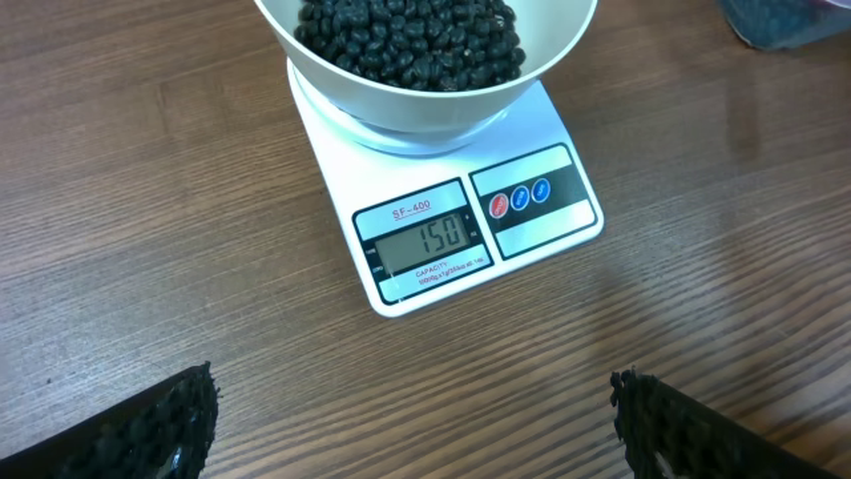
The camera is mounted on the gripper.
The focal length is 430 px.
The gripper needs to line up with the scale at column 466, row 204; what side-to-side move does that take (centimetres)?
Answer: 2.3 right
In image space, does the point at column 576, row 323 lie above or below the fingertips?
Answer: above
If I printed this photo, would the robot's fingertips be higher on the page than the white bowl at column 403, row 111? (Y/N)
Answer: N
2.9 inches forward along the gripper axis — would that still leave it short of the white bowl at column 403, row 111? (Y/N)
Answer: Y
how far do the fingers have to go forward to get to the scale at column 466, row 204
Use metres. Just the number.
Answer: 0.165
